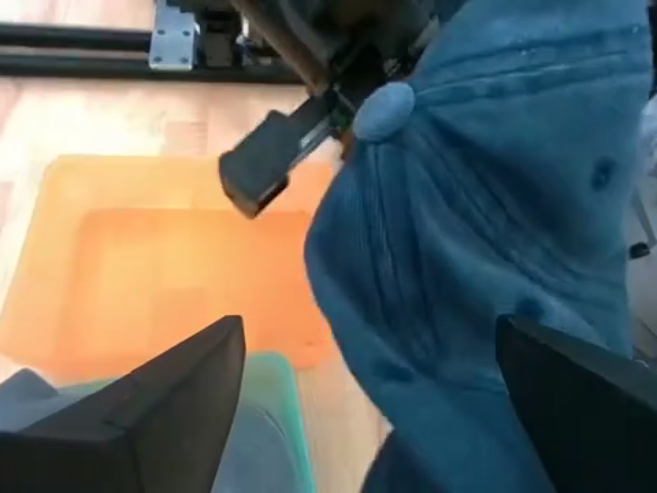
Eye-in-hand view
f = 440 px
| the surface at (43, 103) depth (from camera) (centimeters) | 50.5 |
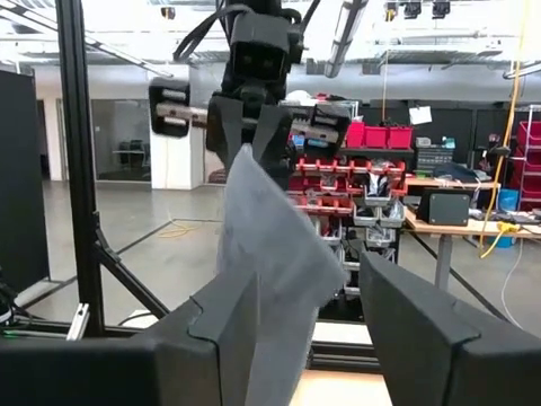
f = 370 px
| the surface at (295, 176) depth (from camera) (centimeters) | 242.3 |
